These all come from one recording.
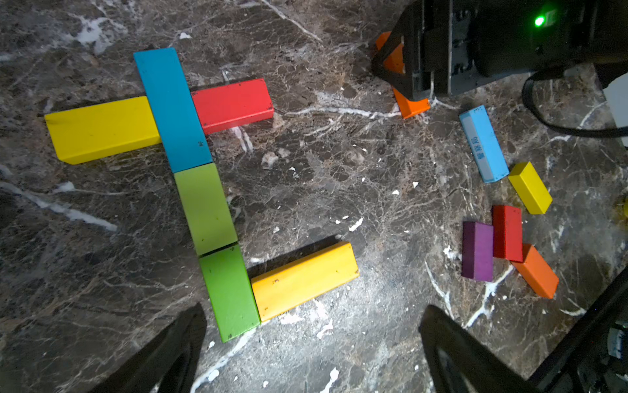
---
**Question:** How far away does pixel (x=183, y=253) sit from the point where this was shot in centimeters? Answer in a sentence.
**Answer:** From where the picture was taken, pixel (x=183, y=253) is about 17.0 centimetres away.

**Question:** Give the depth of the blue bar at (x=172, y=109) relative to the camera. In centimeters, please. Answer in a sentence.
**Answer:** Measured from the camera, the blue bar at (x=172, y=109) is 16.6 centimetres away.

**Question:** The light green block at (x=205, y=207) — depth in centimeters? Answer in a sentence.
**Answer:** The light green block at (x=205, y=207) sits 16.6 centimetres from the camera.

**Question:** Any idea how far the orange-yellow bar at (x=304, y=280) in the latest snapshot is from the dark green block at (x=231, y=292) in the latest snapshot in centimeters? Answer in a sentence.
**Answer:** The orange-yellow bar at (x=304, y=280) in the latest snapshot and the dark green block at (x=231, y=292) in the latest snapshot are 5.7 centimetres apart.

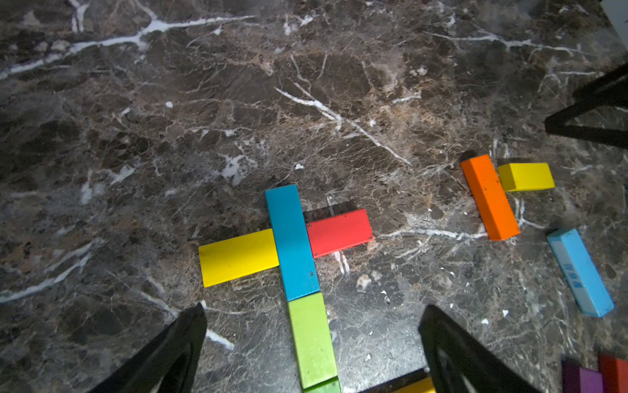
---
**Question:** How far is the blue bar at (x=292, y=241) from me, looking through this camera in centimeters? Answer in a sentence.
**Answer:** The distance from the camera to the blue bar at (x=292, y=241) is 19.0 centimetres.

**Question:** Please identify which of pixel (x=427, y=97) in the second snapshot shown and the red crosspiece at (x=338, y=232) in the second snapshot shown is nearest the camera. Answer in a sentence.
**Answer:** In the comparison between pixel (x=427, y=97) in the second snapshot shown and the red crosspiece at (x=338, y=232) in the second snapshot shown, the closer to the camera is the red crosspiece at (x=338, y=232) in the second snapshot shown.

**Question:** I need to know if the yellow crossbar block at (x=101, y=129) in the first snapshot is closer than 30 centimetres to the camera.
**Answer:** Yes.

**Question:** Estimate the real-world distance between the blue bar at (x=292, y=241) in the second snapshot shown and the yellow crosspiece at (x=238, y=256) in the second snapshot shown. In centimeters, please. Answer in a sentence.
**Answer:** The vector from the blue bar at (x=292, y=241) in the second snapshot shown to the yellow crosspiece at (x=238, y=256) in the second snapshot shown has a length of 4.6 centimetres.

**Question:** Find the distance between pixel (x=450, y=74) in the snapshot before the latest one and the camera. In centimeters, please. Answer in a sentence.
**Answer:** The distance between the lens and pixel (x=450, y=74) in the snapshot before the latest one is 16.1 centimetres.

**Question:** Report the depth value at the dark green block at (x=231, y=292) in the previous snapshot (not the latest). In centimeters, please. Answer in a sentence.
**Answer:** The depth of the dark green block at (x=231, y=292) in the previous snapshot (not the latest) is 16.4 centimetres.

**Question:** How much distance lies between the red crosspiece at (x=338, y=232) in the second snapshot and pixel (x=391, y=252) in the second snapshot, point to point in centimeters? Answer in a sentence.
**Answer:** The Euclidean distance from the red crosspiece at (x=338, y=232) in the second snapshot to pixel (x=391, y=252) in the second snapshot measures 6.4 centimetres.

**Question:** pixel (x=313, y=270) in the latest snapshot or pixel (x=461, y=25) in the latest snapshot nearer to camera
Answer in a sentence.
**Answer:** Of the two, pixel (x=313, y=270) in the latest snapshot and pixel (x=461, y=25) in the latest snapshot, the one nearest the camera is pixel (x=313, y=270) in the latest snapshot.

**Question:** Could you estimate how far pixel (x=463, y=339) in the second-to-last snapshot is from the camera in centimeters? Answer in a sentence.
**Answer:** The distance from the camera to pixel (x=463, y=339) in the second-to-last snapshot is 7.1 centimetres.

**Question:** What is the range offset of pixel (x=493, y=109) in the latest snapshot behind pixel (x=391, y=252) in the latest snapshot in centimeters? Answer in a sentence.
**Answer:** The difference in camera distance, pixel (x=493, y=109) in the latest snapshot minus pixel (x=391, y=252) in the latest snapshot, is 7.4 centimetres.

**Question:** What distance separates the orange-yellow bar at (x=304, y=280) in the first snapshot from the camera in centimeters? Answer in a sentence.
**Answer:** The scene depth at the orange-yellow bar at (x=304, y=280) in the first snapshot is 18.1 centimetres.

